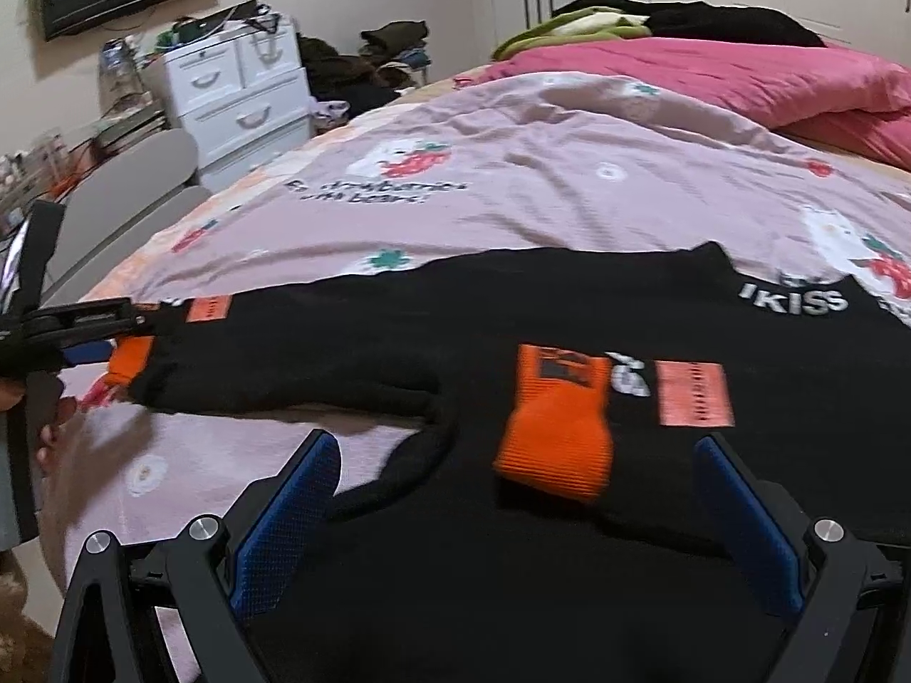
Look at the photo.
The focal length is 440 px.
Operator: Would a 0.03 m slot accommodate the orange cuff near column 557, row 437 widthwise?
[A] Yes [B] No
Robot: B
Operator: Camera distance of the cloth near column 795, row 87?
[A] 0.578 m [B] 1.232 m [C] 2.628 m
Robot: A
